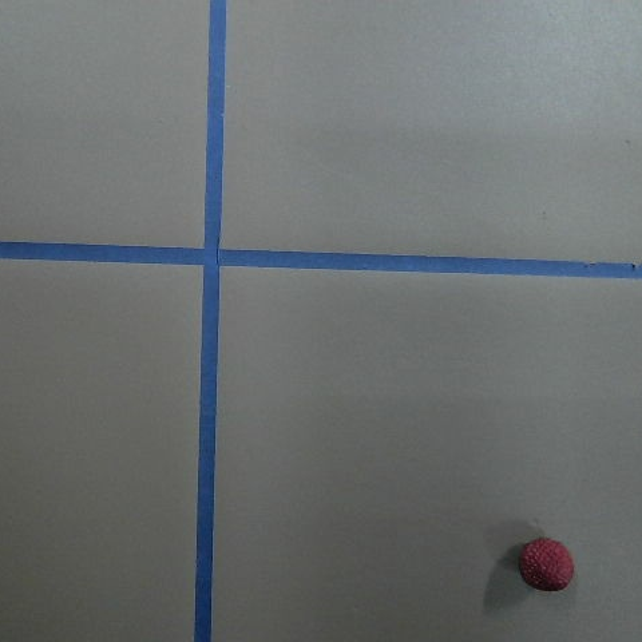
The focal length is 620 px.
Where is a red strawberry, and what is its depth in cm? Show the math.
Position in the image: (546, 562)
Edge pixels: (546, 538), (546, 590)
Size in the image = 590 − 538 = 52 px
Physical size ≈ 2.9 cm
Depth = focal length × physical size ÷ size in the image = 620 × 2.9 ÷ 52 = 34.6 cm
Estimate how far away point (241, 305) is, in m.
0.369
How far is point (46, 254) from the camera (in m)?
0.360
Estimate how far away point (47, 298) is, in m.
0.360
